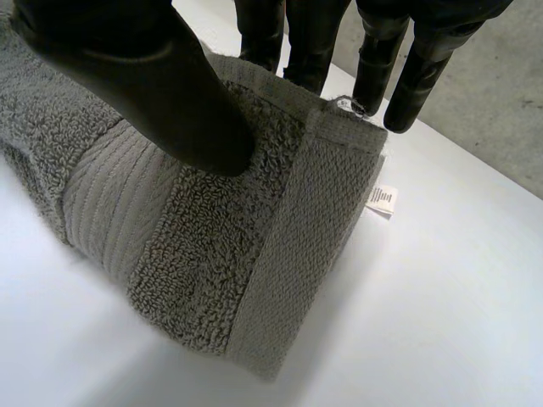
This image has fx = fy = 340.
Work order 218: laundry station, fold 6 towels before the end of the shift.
### Based on this photo, what's the distance between the small white label seen at (382, 201) and the surface at (453, 166)?
Around 23.5 cm.

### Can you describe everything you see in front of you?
A grey terry towel with flat woven bands lies on a smooth white surface, with a small white tag sticking out by its edge. Black gripper fingers reach in from the top over the towel. A mottled grey surface shows in the upper right corner.

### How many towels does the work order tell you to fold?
6 towels

### depth of the small white label seen at (382, 201)
31.1 cm or so.

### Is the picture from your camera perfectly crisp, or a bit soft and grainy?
A bit soft and grainy

### Tell me the distance from the camera to the surface at (453, 166).
Close to 47.6 cm.

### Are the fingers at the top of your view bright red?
No, the fingers at the top of my view are black.

